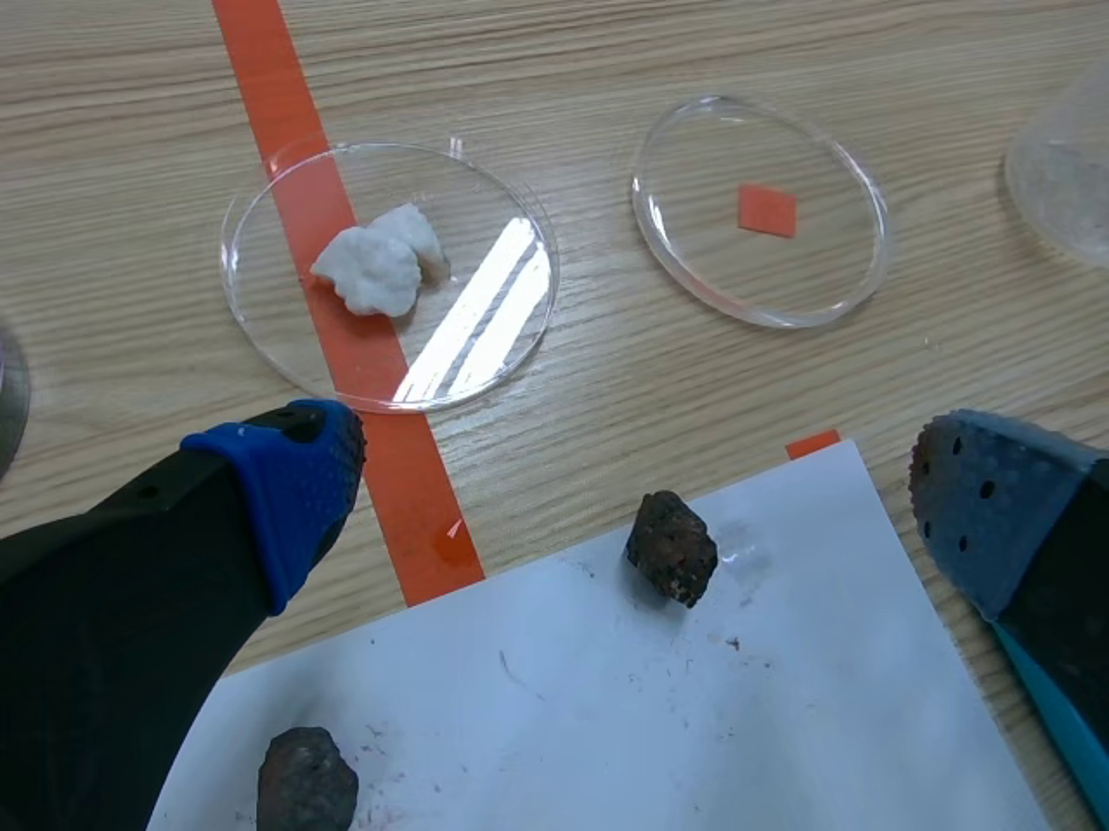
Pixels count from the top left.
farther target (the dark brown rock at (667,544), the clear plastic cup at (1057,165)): the clear plastic cup
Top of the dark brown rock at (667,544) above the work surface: 2 cm
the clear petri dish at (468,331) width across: 9 cm
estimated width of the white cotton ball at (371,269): 3 cm
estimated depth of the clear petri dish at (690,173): 24 cm
